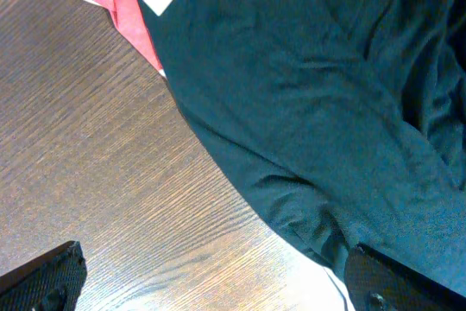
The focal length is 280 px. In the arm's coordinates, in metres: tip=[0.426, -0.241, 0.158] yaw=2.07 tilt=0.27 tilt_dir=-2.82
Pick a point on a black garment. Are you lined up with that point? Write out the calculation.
Black garment: at (331, 104)
Spot straight below the gripper: (207, 163)
Error right in the image ≈ 0.110 m
Error up in the image ≈ 0.053 m
Image right, in the arm's axes = (cos(yaw), sin(yaw)) = (cos(2.07), sin(2.07)) = (-0.479, 0.878)
Image up, in the arm's axes = (-sin(yaw), cos(yaw)) = (-0.878, -0.479)
Move = error right × image right + error up × image up = 0.110 × (-0.479, 0.878) + 0.053 × (-0.878, -0.479) = (-0.099, 0.071) m
Target = tip + move = (0.426, -0.241) + (-0.099, 0.071) = (0.327, -0.170) m
Distance to move = √((-0.099)² + 0.071²) = 0.122 m
Lined up (within 0.02 m)? 0.122 ≥ 0.02, so no
